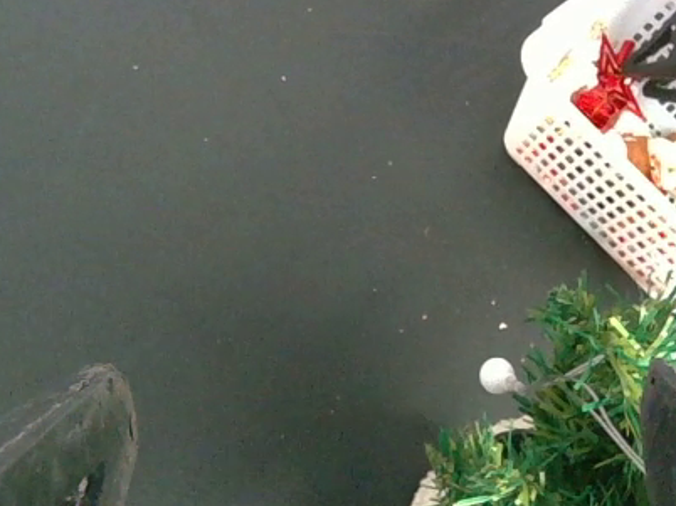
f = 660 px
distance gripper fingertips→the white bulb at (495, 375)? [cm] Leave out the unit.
21.0
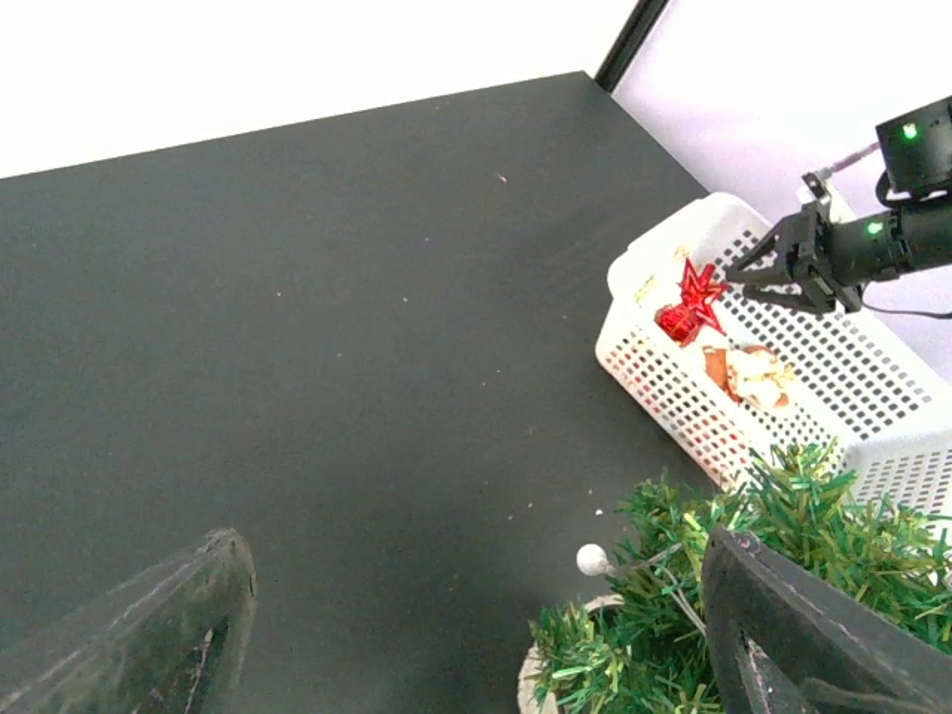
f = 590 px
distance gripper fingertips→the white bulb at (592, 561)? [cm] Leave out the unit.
22.7
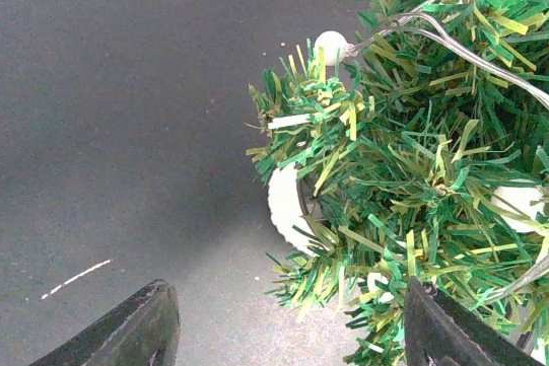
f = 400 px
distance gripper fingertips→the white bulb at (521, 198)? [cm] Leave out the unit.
5.8
